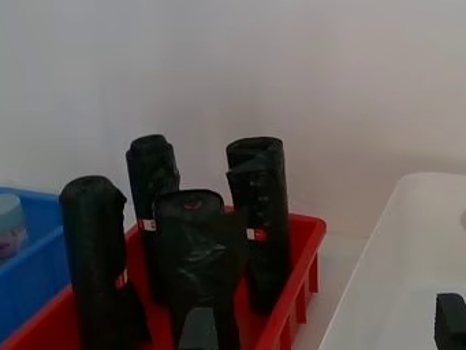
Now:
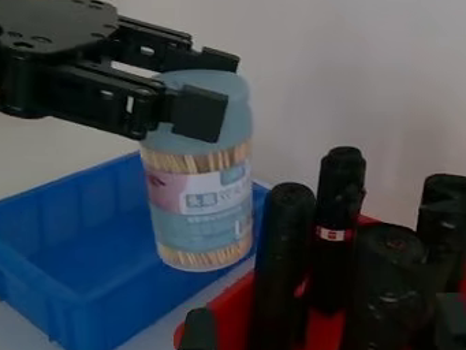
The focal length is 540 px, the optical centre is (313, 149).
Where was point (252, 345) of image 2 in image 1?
out of view
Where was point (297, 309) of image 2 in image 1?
[126, 302]
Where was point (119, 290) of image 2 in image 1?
out of view
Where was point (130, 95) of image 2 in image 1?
moved
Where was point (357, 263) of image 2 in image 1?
[160, 234]
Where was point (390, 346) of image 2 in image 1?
[213, 305]
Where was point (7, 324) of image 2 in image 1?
out of view
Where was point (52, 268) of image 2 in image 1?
out of view
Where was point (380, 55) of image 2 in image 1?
[177, 46]
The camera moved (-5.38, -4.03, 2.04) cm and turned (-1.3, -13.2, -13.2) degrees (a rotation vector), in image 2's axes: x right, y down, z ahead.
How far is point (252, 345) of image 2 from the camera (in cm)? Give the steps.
Same point in image 1: out of view, so can't triangulate
Depth by eye ≈ 41.3 cm
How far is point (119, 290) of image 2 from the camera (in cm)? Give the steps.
Same point in image 1: out of view, so can't triangulate
Depth by eye ≈ 41.5 cm
